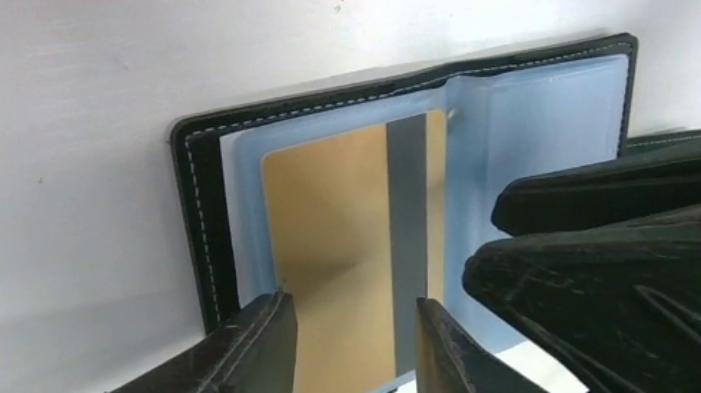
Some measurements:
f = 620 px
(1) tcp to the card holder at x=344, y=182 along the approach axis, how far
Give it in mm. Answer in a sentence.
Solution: For the fingertips to be even with the card holder at x=344, y=182, the arm must advance 32 millimeters.
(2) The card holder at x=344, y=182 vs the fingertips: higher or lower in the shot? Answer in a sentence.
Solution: In the shot, the card holder at x=344, y=182 appears higher than the fingertips.
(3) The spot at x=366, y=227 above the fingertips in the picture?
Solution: Yes.
